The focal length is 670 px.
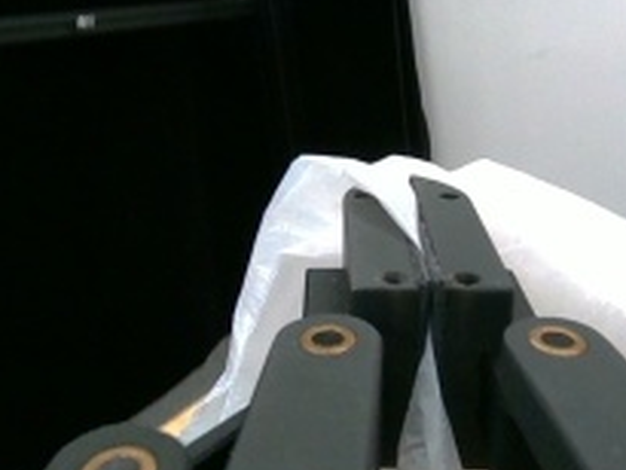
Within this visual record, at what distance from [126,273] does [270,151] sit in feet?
1.539

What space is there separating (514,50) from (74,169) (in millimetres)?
1193

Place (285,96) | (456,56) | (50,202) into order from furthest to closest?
(456,56)
(285,96)
(50,202)

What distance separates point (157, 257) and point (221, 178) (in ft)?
0.833

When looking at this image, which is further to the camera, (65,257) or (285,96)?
(285,96)

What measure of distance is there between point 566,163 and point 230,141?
0.938 metres

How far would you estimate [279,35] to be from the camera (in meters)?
1.590

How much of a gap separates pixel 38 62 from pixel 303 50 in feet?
2.130

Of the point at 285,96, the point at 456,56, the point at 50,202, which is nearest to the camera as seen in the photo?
the point at 50,202

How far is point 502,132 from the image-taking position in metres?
1.902

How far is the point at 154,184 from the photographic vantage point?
1.498 meters

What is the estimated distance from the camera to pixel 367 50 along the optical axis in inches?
63.91

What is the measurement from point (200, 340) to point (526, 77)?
3.699 feet

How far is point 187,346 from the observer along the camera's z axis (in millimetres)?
1648

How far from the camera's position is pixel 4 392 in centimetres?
131.5

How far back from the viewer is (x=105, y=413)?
4.927ft

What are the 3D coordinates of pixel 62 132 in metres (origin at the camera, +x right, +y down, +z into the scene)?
(-0.488, -0.201, 1.310)

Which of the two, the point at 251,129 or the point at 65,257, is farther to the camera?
the point at 251,129

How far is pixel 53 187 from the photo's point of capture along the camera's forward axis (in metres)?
1.317

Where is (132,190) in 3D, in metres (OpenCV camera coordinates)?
(-0.389, -0.098, 1.460)

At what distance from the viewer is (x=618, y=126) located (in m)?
1.724

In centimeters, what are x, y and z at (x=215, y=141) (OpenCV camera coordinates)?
(-23.4, -22.6, 160.8)
